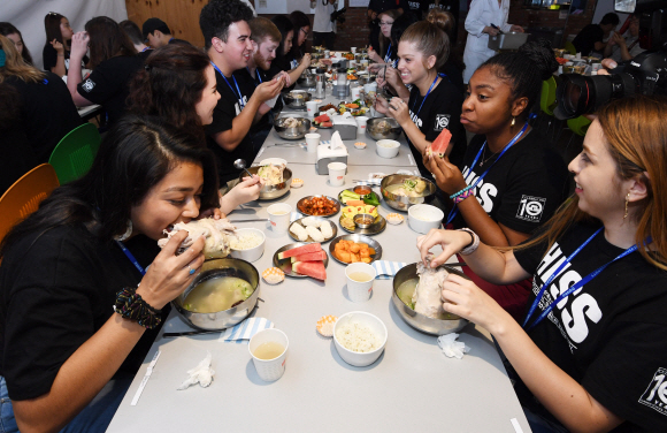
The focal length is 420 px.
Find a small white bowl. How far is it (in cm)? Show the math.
Location: (374, 328)
Endpoints: (358, 366), (363, 311)
Size in the image = sqrt((363 - 358)^2 + (366 - 311)^2) = 55 px
Physical size: about 10.1 cm
Depth = focal length * physical size / size in the image = 420 * 10.1 / 55 = 77.1 cm
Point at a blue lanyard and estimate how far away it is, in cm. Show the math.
Location: (575, 285)
Endpoints: (522, 325), (650, 237)
Size in the image = sqrt((650 - 522)^2 + (325 - 237)^2) = 155 px
Physical size: about 27.9 cm
Depth = focal length * physical size / size in the image = 420 * 27.9 / 155 = 75.6 cm
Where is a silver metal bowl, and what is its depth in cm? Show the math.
Location: (224, 314)
Endpoints: (188, 324), (253, 266)
Size in the image = sqrt((253 - 188)^2 + (324 - 266)^2) = 87 px
Physical size: about 16.7 cm
Depth = focal length * physical size / size in the image = 420 * 16.7 / 87 = 80.6 cm
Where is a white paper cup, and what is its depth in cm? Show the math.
Location: (269, 364)
Endpoints: (268, 329), (270, 381)
Size in the image = sqrt((270 - 268)^2 + (381 - 329)^2) = 52 px
Physical size: about 8.7 cm
Depth = focal length * physical size / size in the image = 420 * 8.7 / 52 = 70.3 cm
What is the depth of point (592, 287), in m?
0.735
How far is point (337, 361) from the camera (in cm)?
75.4
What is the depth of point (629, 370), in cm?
62.5
